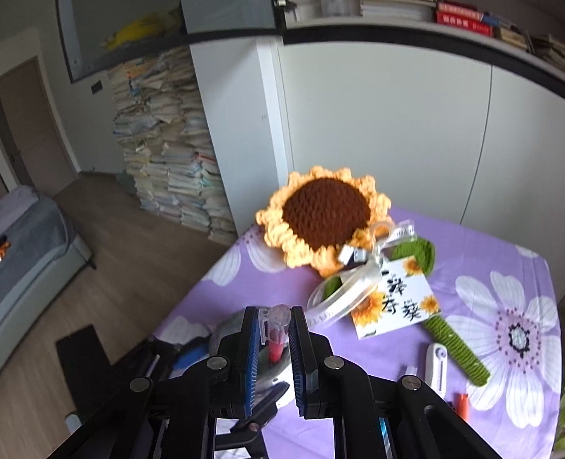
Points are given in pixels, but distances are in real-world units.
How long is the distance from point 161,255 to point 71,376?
1.235 metres

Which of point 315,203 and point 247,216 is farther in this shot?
point 247,216

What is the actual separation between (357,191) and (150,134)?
108.0 cm

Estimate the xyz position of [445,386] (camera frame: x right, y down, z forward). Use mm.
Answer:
(174, 159, 188)

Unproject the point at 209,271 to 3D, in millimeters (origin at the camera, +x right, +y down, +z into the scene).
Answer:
(-112, 64, 375)

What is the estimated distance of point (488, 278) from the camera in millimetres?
295

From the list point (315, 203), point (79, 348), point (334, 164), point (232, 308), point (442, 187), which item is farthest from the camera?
point (334, 164)

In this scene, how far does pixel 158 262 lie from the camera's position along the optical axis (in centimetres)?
115.6

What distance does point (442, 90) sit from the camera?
413 mm

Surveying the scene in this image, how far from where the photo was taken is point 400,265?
298 mm

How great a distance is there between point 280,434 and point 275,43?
0.754 metres

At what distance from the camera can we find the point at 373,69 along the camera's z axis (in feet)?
1.530

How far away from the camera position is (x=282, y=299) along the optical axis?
0.324 metres

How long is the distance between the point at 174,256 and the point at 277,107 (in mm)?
878

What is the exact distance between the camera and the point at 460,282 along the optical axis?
0.982 ft

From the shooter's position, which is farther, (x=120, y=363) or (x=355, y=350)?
(x=355, y=350)

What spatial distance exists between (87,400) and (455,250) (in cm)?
46.4

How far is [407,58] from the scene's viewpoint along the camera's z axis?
1.348 feet

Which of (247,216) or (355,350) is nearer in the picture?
(355,350)

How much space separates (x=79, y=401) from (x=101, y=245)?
5.409 feet

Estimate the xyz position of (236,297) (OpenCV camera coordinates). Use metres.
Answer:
(-0.062, 0.093, 0.333)

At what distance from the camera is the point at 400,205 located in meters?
0.652

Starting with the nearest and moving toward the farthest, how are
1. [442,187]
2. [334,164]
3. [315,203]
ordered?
[315,203], [442,187], [334,164]
